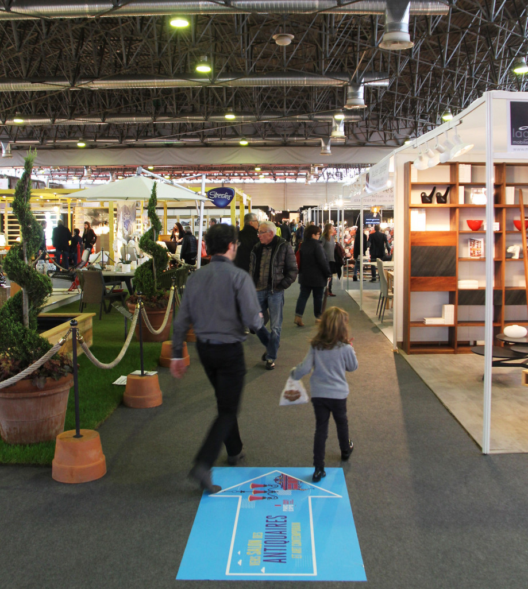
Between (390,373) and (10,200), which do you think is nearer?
(390,373)

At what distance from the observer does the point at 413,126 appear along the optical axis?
21.1 meters

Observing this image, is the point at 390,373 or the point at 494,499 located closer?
the point at 494,499

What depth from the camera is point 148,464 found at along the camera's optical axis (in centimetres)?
365

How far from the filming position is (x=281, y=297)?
6.18 meters

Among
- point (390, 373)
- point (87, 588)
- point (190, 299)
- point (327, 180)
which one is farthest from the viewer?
point (327, 180)

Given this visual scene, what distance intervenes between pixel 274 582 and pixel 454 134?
3.87m

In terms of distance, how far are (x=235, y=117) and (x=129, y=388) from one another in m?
12.9

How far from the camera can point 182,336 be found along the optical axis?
3.21 m

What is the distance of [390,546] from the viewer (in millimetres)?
2691

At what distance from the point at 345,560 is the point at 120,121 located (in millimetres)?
16756

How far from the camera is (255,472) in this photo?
11.5ft

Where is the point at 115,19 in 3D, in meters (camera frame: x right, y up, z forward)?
(-3.32, 6.17, 12.41)

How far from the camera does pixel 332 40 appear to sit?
13516 millimetres

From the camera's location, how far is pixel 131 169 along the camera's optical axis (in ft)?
106

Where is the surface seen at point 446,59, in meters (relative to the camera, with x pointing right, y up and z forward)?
(4.30, 5.55, 13.06)

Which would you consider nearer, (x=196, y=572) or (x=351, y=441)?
(x=196, y=572)

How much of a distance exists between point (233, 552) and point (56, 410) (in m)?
1.91

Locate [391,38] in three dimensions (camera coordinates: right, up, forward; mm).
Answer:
(1789, 3591, 7766)

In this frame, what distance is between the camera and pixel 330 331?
3.30m

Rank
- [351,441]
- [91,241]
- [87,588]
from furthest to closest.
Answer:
[91,241] > [351,441] > [87,588]

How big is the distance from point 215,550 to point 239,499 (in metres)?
0.49

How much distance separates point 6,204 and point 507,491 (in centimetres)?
1707
